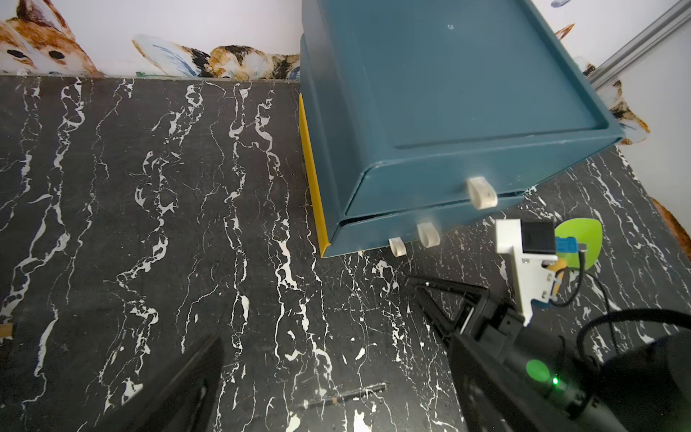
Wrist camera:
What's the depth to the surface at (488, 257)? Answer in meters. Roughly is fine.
0.37

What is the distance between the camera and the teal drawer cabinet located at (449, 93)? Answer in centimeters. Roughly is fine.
16

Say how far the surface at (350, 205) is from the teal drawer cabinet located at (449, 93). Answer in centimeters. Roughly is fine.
9

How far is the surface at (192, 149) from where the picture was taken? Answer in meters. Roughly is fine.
0.35

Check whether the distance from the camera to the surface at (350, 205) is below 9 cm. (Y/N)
N.

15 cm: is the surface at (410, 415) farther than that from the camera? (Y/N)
Y.

